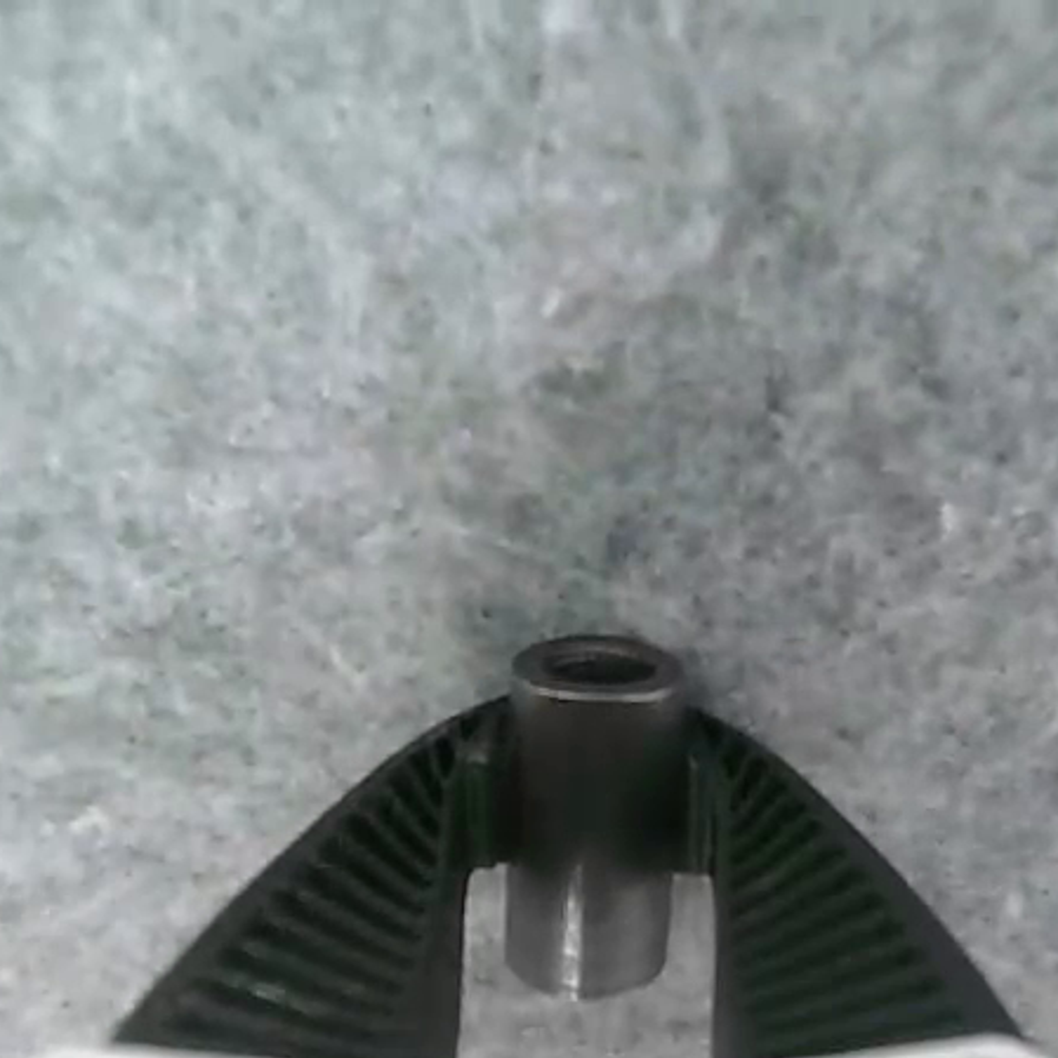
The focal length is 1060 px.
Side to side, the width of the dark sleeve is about 0.8 inches.
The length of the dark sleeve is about 1.5 inches.
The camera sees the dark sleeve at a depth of 4.3 inches.
